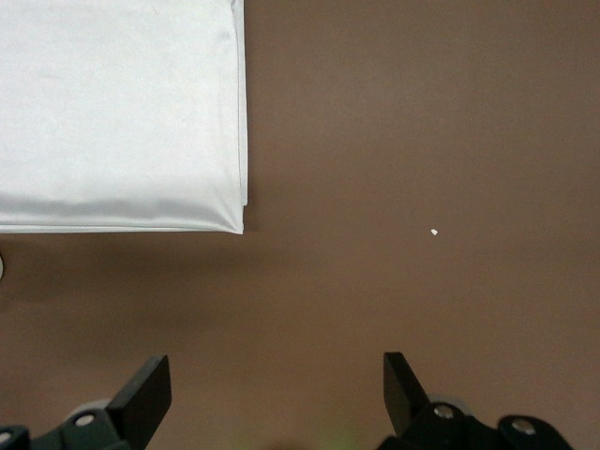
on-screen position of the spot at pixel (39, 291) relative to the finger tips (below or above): above
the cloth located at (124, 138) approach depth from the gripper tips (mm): 349
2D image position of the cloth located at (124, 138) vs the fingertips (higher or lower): higher
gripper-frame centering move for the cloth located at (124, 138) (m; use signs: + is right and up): [-0.229, 0.141]
